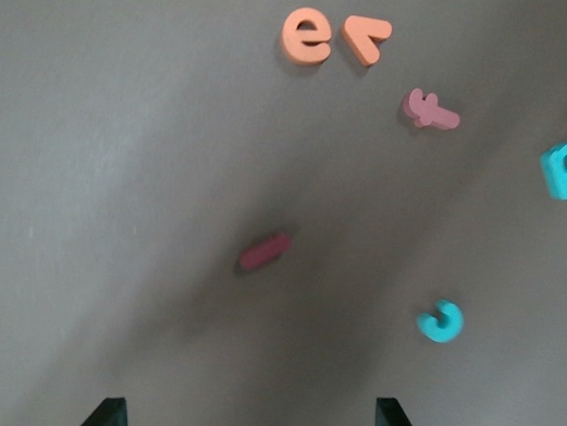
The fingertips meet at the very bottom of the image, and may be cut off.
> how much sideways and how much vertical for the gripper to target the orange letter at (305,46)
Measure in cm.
Pointing the fingers straight at the orange letter at (305,46) calls for a shift of 2.3 cm to the right and 15.8 cm up.
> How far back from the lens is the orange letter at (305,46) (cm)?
The distance between the lens and the orange letter at (305,46) is 20.9 cm.
